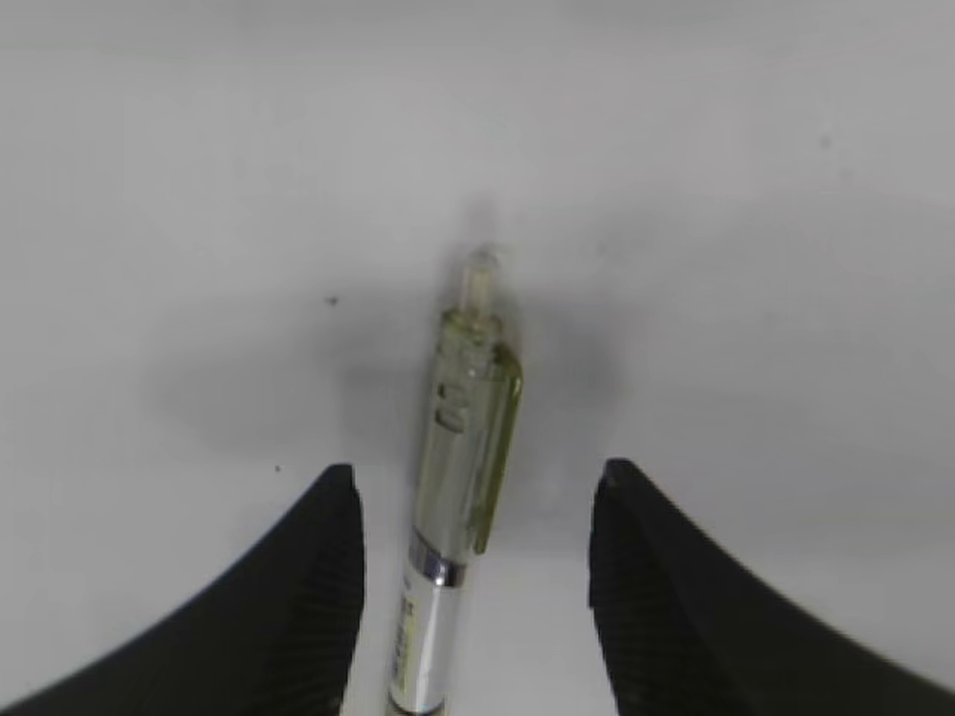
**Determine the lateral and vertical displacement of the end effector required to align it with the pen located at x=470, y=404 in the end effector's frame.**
left by 0.0 cm / up by 0.9 cm

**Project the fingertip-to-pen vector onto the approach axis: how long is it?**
1.0 cm

